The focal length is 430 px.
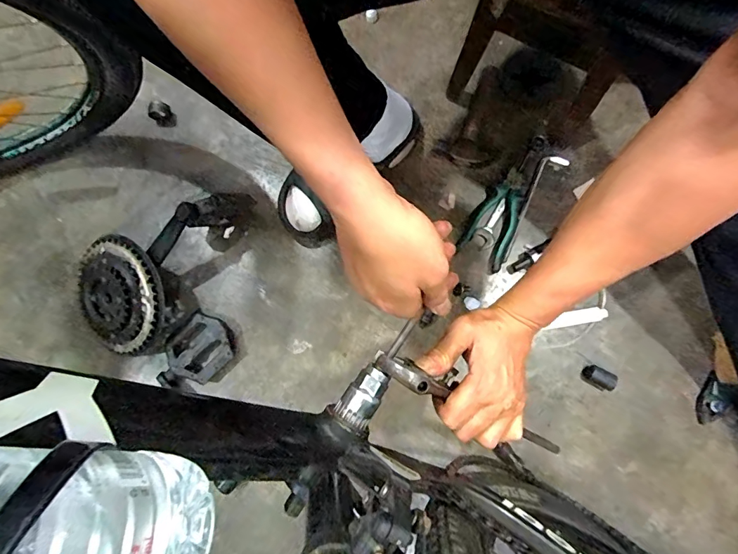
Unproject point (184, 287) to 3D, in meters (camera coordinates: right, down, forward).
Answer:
(-0.291, 0.017, 0.675)

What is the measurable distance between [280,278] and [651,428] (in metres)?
0.61

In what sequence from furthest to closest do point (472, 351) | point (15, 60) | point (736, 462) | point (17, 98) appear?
point (736, 462)
point (17, 98)
point (15, 60)
point (472, 351)

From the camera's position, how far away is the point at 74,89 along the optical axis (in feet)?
1.80

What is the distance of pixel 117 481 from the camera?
0.518 ft

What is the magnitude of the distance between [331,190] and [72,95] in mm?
509

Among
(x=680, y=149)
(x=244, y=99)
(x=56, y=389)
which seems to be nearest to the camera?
(x=56, y=389)

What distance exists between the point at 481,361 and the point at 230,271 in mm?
456

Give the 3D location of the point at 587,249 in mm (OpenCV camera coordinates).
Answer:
(178, -23, 349)

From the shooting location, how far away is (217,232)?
687 millimetres

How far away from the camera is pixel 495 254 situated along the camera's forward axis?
67.0cm

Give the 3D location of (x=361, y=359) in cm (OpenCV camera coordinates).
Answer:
(-1.1, 12.8, 66.2)

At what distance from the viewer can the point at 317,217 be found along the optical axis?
653 mm

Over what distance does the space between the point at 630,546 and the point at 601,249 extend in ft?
1.42

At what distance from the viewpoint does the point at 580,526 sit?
532 mm

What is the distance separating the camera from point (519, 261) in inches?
26.18

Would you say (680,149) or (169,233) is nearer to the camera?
(680,149)

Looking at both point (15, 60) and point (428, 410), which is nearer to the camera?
point (15, 60)

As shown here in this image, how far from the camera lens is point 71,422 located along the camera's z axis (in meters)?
0.20

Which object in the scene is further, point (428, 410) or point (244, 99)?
point (428, 410)

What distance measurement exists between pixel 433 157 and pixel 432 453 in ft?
1.53

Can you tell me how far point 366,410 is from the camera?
1.155 feet
